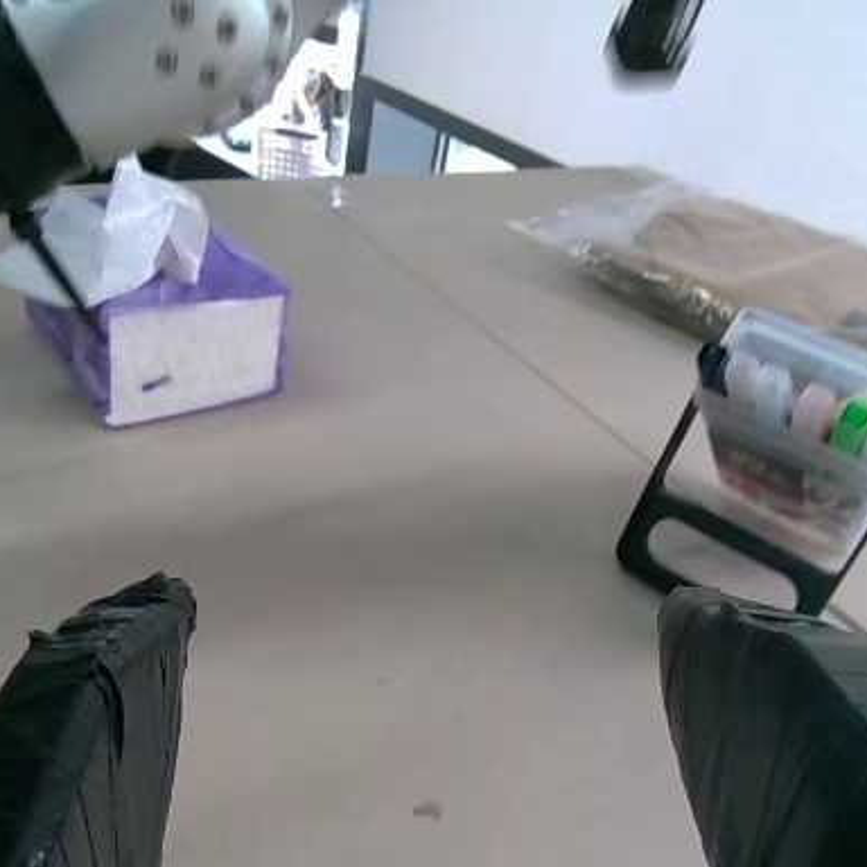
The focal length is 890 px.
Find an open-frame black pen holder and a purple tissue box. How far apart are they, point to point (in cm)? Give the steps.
Open-frame black pen holder: at (660, 506), depth: about 33.2 cm
Purple tissue box: at (184, 348), depth: about 37.6 cm
Gap across the image: about 19.9 cm
Depth gap = 37.6 - 33.2 = 4.4 cm
Total distance = sqrt(gap across the image^2 + depth gap^2) = sqrt(19.9^2 + 4.4^2) = 20.4 cm
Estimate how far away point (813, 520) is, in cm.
30.8
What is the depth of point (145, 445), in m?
0.374
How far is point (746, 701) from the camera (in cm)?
8.0
